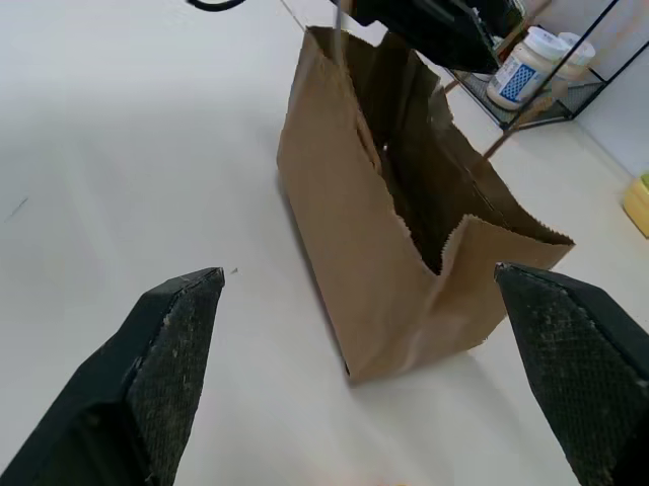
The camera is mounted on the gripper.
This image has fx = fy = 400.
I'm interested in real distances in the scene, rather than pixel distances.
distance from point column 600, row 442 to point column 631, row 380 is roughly 1.3 centimetres
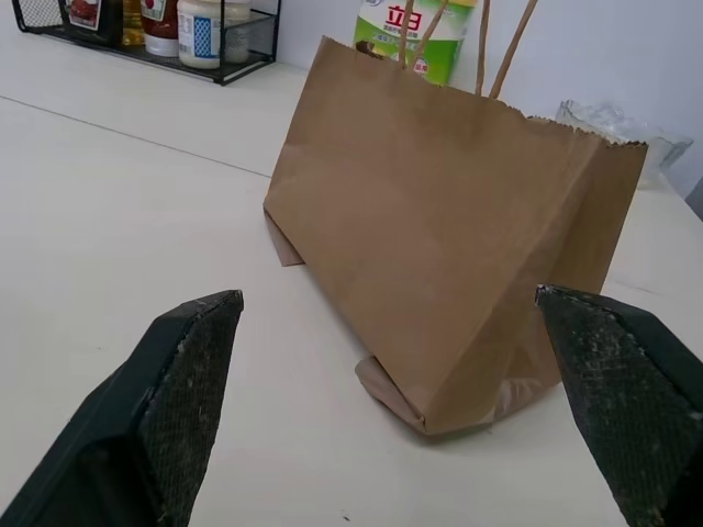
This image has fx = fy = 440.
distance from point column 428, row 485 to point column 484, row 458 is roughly 3.0 centimetres
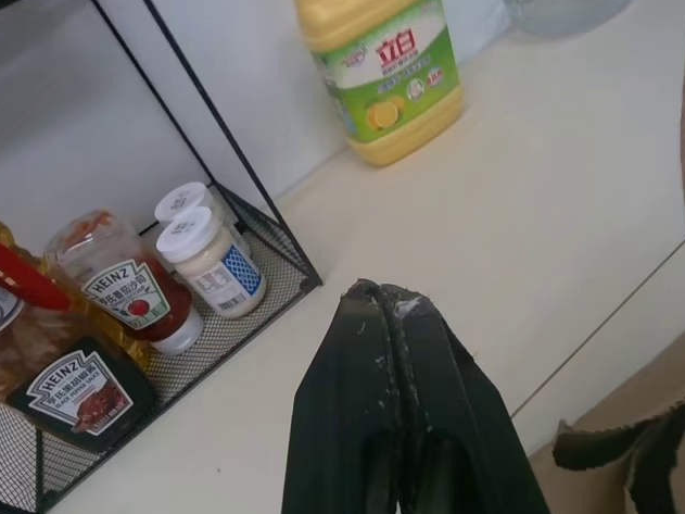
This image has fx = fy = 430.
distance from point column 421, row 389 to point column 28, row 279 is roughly 34.3 centimetres
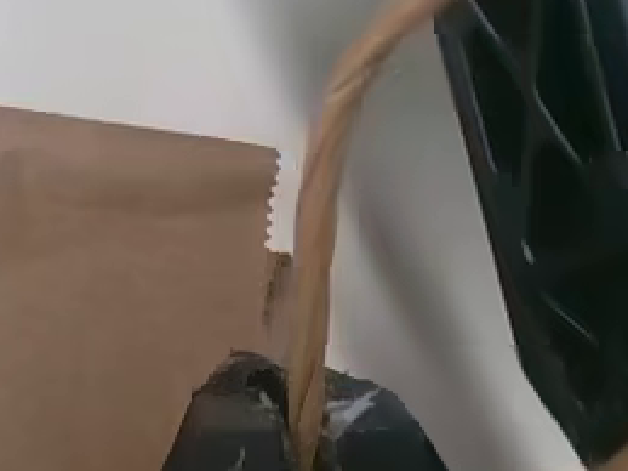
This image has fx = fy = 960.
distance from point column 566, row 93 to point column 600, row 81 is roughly 0.4 centimetres
